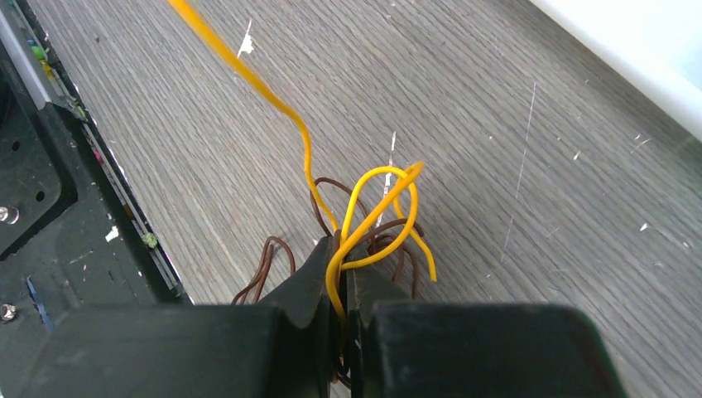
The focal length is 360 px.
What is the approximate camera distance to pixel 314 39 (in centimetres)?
18.0

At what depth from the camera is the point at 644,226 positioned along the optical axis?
131 mm

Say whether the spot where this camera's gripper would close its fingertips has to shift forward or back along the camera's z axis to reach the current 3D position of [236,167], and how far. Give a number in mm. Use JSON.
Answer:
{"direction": "forward", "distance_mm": 30}

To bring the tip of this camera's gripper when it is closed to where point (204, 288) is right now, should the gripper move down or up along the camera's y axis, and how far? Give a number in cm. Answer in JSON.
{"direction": "down", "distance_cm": 2.3}

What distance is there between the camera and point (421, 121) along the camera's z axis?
15.9 cm

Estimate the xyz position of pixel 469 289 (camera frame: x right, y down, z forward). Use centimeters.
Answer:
(4.9, 3.4, 14.3)

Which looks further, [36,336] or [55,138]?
[55,138]

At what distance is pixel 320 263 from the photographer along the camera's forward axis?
0.369 ft

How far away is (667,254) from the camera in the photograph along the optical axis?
0.13 metres

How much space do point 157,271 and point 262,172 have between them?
77mm

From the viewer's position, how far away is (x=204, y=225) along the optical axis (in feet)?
0.59

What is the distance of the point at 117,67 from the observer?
0.21m

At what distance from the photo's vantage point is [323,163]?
168 millimetres

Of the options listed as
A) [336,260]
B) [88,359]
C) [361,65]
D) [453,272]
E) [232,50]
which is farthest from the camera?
[232,50]

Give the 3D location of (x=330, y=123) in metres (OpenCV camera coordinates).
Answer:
(-0.008, -0.038, 0.170)

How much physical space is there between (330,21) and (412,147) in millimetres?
79

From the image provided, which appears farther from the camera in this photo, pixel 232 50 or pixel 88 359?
pixel 232 50

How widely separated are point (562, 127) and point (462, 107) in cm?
4.0

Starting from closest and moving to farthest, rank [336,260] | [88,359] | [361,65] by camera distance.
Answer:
[88,359]
[336,260]
[361,65]

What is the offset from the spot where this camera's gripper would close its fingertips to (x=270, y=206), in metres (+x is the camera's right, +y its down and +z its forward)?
(-0.033, -0.017, 0.022)

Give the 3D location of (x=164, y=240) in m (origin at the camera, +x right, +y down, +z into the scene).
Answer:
(-0.094, 0.019, 0.184)

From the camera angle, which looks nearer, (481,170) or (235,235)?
(481,170)

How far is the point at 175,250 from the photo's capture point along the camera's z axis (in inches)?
7.12

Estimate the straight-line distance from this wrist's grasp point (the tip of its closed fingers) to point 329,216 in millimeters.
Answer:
16

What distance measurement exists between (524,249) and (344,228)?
7.1 cm

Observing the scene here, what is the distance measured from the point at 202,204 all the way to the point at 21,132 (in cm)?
13.0

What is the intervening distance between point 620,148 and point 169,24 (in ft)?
0.78
